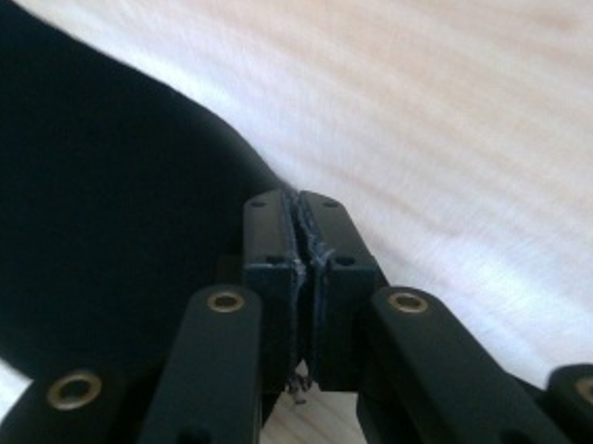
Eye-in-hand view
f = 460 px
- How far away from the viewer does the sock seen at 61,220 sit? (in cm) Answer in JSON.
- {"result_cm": 11.6}
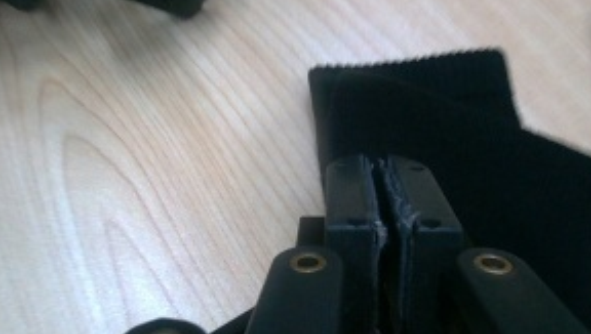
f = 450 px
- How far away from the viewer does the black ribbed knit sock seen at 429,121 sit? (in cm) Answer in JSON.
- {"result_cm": 14.7}
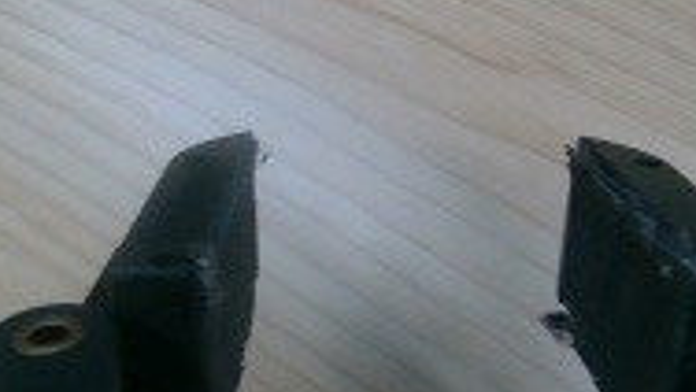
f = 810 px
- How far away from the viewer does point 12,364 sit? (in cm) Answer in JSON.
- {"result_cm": 6.4}
